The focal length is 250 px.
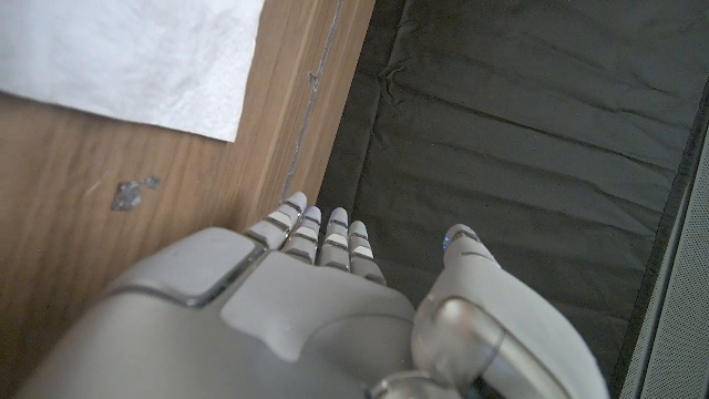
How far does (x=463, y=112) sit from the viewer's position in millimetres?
594

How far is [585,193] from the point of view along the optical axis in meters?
0.602

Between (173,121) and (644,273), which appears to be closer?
(173,121)

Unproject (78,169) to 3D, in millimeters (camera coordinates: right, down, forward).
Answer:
(-96, -12, 84)

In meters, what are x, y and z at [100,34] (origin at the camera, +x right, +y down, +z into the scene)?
(-0.080, -0.050, 0.076)

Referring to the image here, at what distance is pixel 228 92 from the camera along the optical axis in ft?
0.477

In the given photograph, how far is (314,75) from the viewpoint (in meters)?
0.304

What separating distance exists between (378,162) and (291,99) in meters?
0.359

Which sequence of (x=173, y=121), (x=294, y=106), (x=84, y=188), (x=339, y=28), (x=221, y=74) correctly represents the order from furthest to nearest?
(x=339, y=28), (x=294, y=106), (x=221, y=74), (x=173, y=121), (x=84, y=188)

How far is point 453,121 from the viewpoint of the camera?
0.594 m

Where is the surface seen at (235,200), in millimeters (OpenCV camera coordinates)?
(-100, -6, 200)

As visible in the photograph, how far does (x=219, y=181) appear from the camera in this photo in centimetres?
17.1

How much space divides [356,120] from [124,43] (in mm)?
533

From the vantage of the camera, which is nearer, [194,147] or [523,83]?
[194,147]

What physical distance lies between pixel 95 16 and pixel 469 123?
2.099 ft

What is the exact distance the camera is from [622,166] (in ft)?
1.968

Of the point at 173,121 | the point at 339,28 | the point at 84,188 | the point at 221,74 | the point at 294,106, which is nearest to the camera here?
the point at 84,188

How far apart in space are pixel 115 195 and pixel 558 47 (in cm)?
83.6

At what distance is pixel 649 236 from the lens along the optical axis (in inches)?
23.88

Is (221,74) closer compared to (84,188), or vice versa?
(84,188)

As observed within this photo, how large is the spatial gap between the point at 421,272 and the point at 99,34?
609 mm

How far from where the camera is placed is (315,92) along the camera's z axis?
32.6 centimetres

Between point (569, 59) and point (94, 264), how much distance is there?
86.2 cm
